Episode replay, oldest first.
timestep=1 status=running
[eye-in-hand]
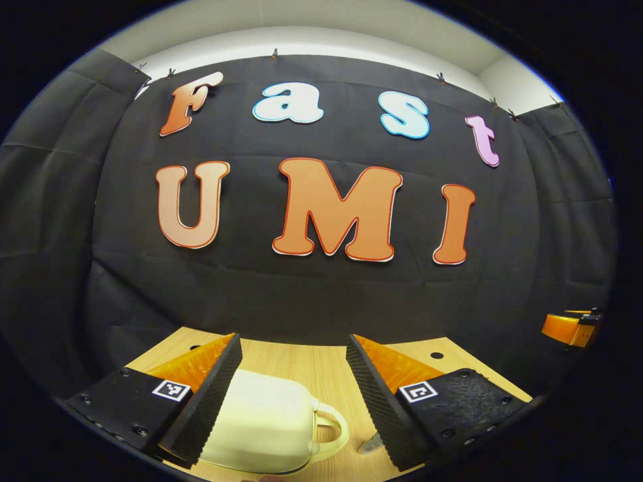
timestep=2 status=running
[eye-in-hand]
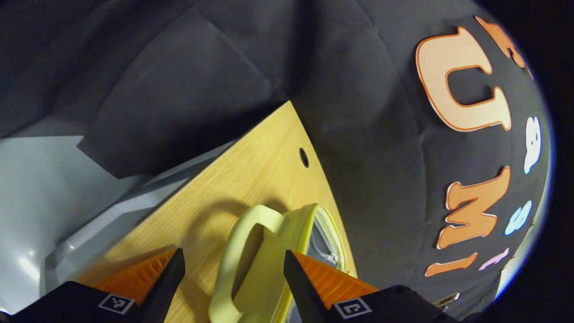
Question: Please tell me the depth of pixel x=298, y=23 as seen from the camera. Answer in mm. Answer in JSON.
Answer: {"value_mm": 450}

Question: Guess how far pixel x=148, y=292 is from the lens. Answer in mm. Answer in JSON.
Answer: {"value_mm": 64}

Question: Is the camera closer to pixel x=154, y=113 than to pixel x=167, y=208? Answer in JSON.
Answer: {"value": false}

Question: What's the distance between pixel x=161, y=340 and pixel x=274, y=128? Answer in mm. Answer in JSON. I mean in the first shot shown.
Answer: {"value_mm": 1098}

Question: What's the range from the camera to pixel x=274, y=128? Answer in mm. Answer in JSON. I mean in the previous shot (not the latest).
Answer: {"value_mm": 602}

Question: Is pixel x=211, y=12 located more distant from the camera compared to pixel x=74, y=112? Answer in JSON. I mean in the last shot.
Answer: {"value": false}

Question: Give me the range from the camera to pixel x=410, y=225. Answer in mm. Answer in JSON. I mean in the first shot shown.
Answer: {"value_mm": 693}

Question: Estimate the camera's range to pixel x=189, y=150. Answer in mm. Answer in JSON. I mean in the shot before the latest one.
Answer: {"value_mm": 590}

